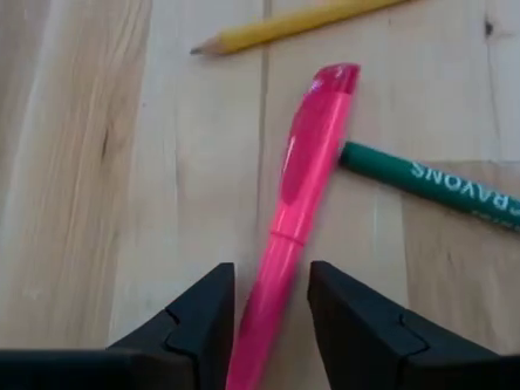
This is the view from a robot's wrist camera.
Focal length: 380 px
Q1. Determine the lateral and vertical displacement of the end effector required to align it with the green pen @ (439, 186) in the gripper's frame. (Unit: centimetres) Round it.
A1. 5 cm to the right and 3 cm up, roughly.

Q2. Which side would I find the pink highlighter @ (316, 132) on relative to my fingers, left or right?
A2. Right, I think.

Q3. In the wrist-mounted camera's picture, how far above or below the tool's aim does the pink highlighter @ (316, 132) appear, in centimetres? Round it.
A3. You need 4 cm up.

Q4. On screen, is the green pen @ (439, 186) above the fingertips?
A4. Yes.

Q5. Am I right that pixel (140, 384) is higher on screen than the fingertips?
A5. No.

